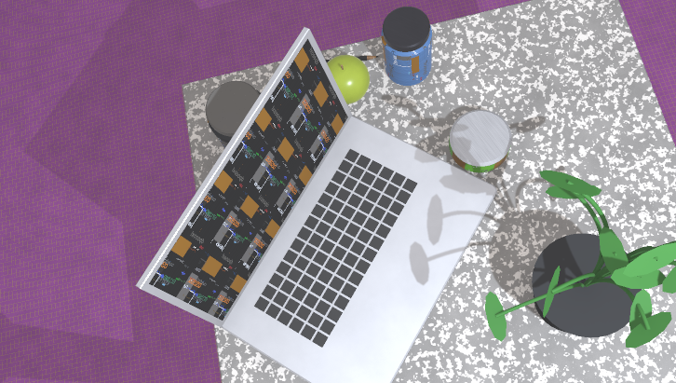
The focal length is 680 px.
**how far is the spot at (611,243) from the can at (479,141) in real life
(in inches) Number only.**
14.3

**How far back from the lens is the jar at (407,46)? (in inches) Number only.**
36.1

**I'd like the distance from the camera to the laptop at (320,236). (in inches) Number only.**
37.7

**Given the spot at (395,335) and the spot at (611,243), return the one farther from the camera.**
spot at (395,335)

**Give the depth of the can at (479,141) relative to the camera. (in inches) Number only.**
37.3

